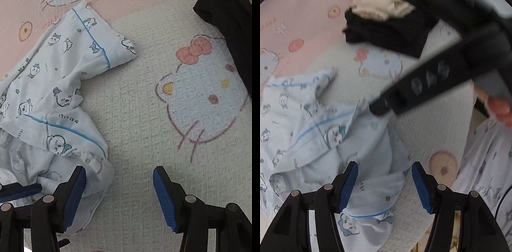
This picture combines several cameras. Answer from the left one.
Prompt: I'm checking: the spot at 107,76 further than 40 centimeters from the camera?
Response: No

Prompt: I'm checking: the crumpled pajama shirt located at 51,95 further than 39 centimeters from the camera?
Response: No

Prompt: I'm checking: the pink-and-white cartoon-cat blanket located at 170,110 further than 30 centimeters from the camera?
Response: No

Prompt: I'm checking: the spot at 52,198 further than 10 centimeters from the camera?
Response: No

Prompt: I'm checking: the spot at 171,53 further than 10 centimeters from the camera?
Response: Yes

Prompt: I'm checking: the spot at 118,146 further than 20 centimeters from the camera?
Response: No

